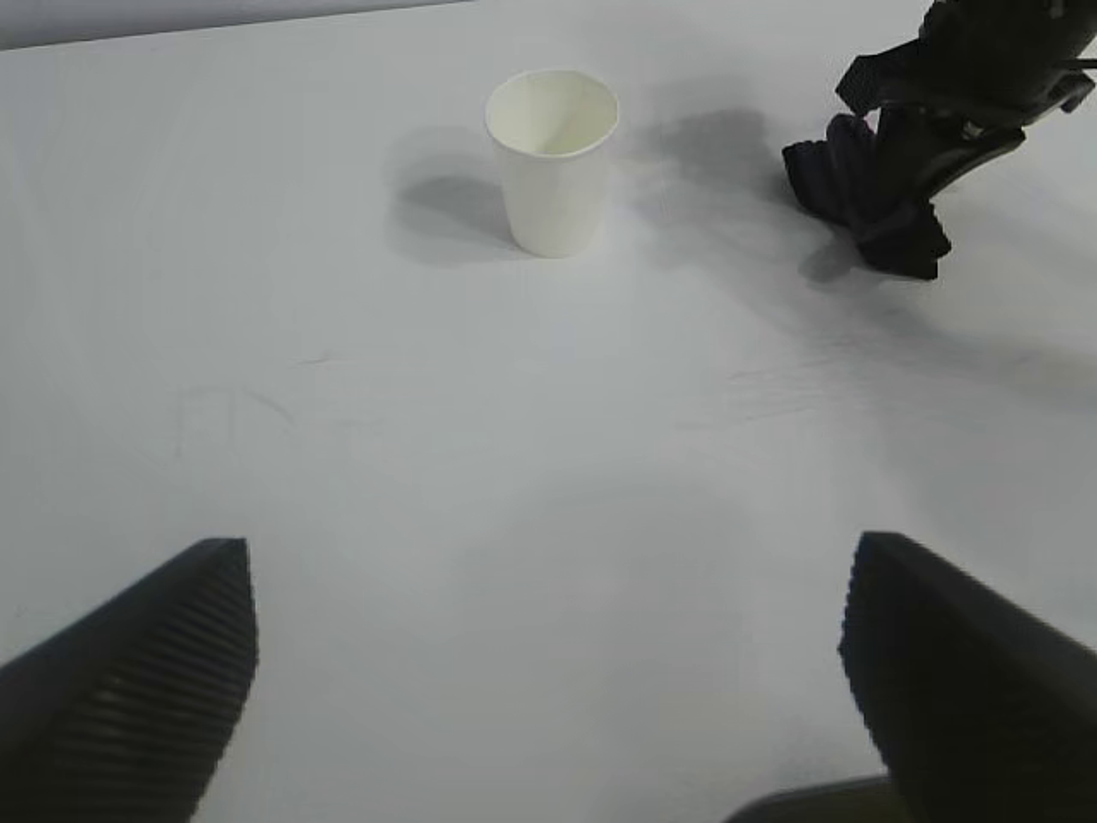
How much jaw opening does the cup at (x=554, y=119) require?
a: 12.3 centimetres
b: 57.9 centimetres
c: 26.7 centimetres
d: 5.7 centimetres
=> d
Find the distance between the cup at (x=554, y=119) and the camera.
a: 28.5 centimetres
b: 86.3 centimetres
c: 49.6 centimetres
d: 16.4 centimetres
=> c
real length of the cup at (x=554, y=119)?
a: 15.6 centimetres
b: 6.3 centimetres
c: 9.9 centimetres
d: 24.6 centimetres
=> c
